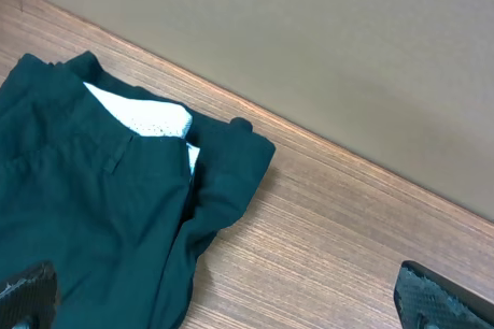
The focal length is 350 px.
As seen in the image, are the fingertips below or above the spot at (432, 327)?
Above.

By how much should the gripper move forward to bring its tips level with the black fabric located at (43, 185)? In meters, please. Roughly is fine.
0.21 meters.

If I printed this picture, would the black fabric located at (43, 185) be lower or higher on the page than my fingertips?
Higher.

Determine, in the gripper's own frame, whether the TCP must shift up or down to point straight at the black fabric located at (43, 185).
Down.

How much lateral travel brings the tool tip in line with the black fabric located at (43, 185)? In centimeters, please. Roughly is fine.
18 centimeters left.

